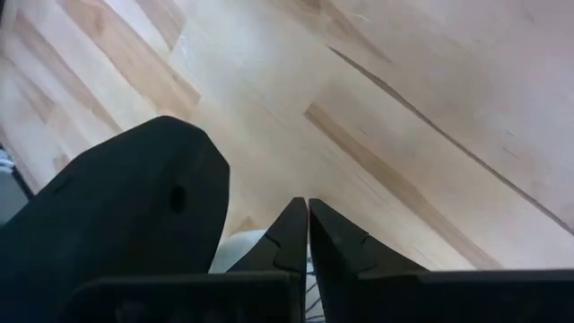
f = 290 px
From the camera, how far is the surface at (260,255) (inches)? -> 2.5 in
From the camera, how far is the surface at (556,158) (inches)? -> 5.5 in
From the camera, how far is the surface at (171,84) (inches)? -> 10.3 in
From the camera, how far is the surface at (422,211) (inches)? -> 6.7 in
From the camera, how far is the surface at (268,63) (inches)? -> 8.3 in
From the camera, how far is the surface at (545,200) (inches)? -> 5.6 in
